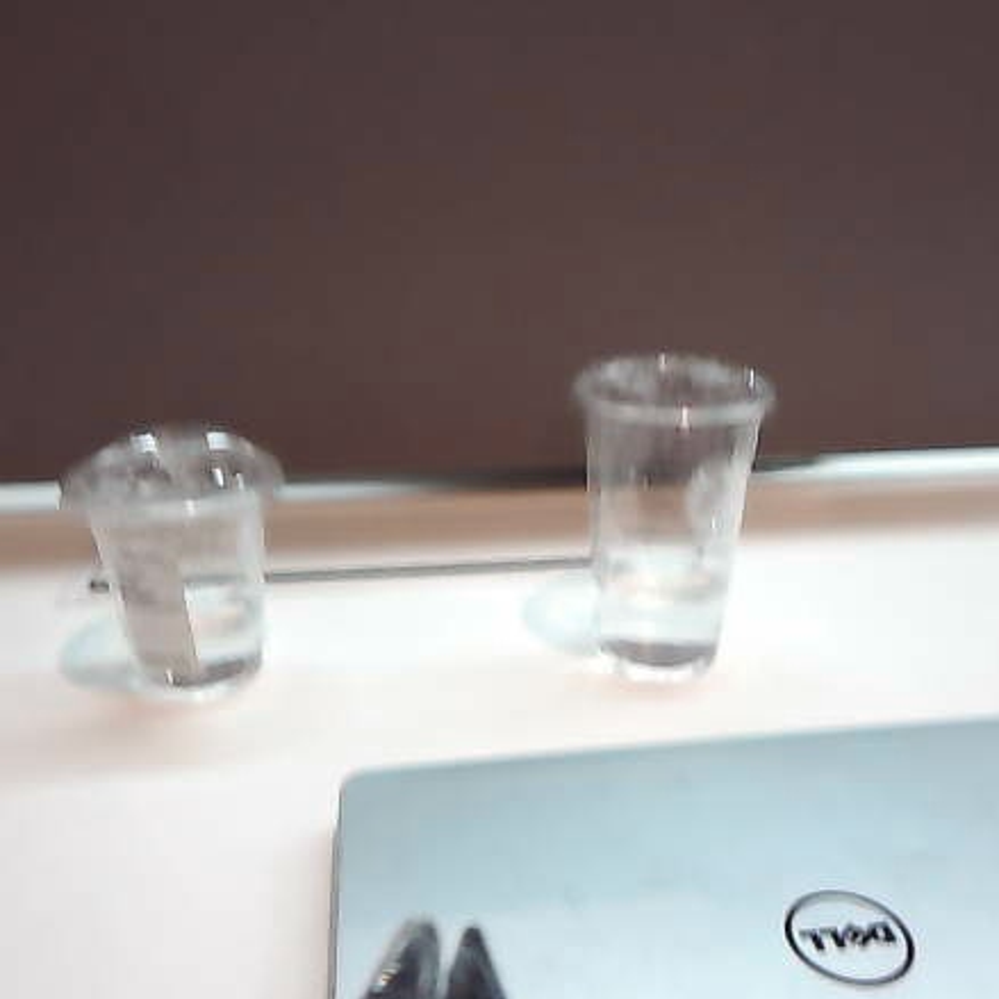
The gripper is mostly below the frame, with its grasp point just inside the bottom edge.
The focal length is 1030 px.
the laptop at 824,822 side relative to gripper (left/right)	Right.
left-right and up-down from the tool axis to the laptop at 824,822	Right: 0.111 m, down: 0.198 m.
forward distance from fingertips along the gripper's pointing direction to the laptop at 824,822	0.226 m.
